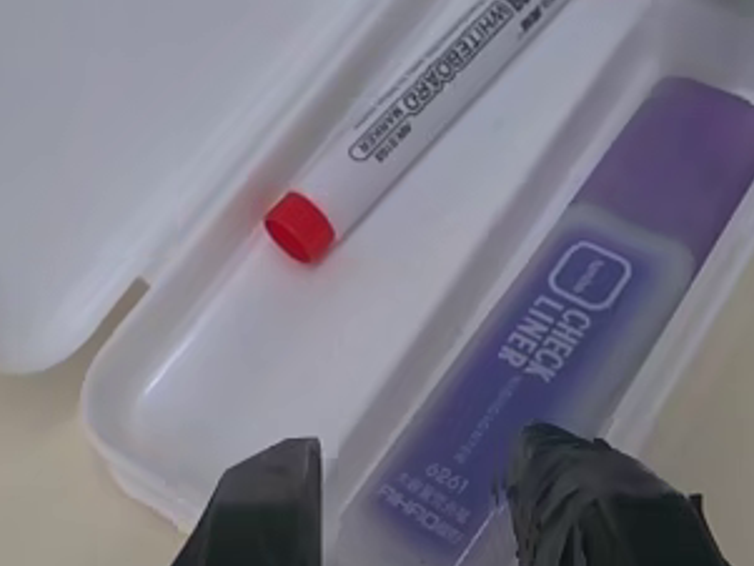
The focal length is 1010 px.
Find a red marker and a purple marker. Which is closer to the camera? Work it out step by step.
Red marker: at (419, 103), depth ≈ 20.8 cm
Purple marker: at (569, 339), depth ≈ 18.3 cm
Depths: 18.3 < 20.8
Closer: purple marker
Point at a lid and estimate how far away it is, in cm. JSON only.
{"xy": [6, 21], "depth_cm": 17.0}
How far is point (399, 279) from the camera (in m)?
0.198
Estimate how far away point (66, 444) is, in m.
0.198
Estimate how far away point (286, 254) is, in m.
0.205
